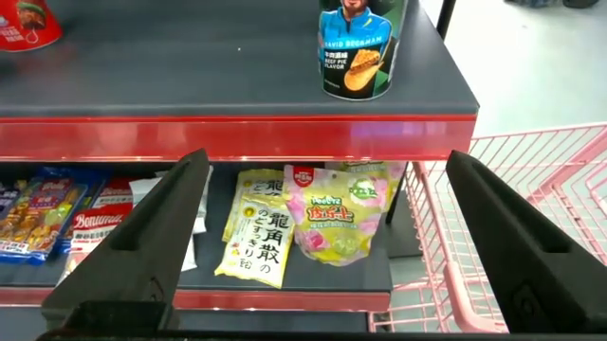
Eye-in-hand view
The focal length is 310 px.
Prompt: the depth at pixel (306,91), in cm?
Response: 27.8 cm

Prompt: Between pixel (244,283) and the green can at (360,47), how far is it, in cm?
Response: 49.1 cm

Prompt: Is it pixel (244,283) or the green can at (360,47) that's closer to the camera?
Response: The green can at (360,47)

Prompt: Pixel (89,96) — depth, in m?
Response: 0.295 m

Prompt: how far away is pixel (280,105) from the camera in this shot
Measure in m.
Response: 0.266 m

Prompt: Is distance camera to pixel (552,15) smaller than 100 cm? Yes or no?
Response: No

